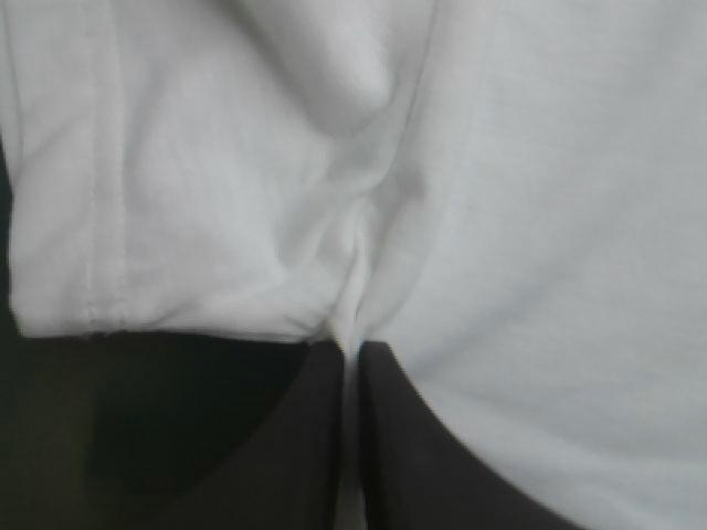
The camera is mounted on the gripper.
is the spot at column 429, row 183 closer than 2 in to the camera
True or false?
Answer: false
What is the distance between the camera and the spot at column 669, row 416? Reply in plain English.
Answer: Roughly 5.0 in.
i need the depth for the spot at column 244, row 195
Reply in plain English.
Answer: 4.7 in.
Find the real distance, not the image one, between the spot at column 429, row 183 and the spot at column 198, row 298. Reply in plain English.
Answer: About 2.2 in, straight-line.
